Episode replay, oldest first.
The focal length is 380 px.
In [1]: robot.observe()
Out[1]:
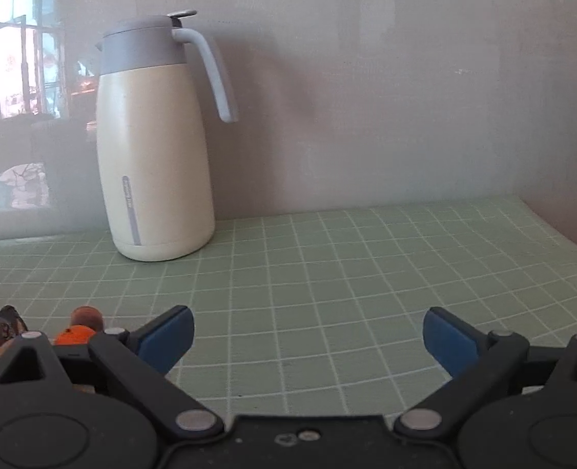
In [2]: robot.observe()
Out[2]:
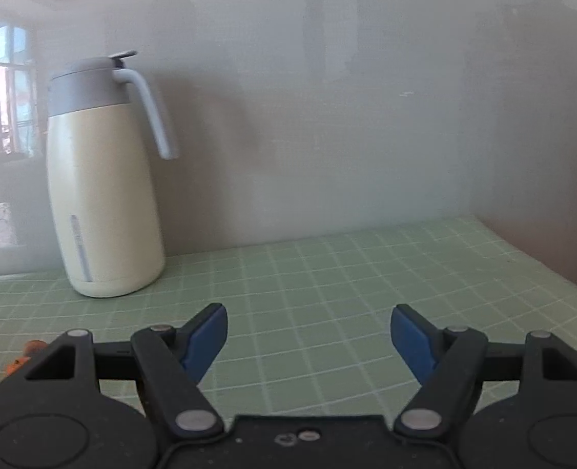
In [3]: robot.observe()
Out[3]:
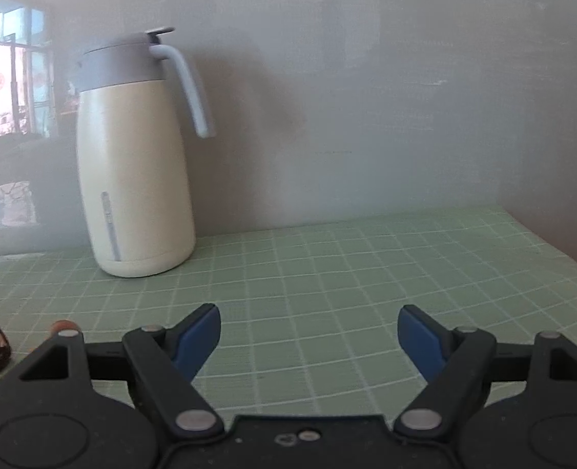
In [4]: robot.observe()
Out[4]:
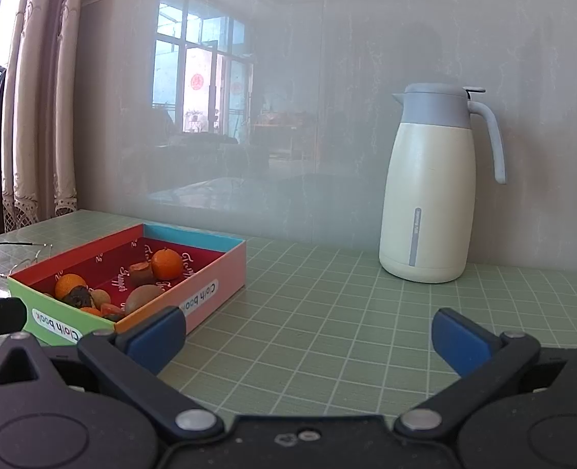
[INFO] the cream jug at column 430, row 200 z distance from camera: 457 millimetres
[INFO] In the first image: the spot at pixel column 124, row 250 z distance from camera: 406 millimetres
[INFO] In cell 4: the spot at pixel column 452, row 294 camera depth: 448 millimetres
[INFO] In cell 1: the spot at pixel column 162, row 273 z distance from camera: 385 millimetres
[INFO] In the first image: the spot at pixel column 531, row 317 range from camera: 275 millimetres
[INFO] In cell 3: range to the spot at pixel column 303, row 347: 284 millimetres
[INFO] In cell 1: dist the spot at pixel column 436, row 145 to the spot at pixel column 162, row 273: 405 millimetres
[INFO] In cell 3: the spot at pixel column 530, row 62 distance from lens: 489 millimetres
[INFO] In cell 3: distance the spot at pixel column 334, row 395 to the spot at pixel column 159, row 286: 227 millimetres
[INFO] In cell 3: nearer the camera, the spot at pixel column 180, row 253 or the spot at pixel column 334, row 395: the spot at pixel column 334, row 395
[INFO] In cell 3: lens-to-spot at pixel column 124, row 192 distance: 365 millimetres
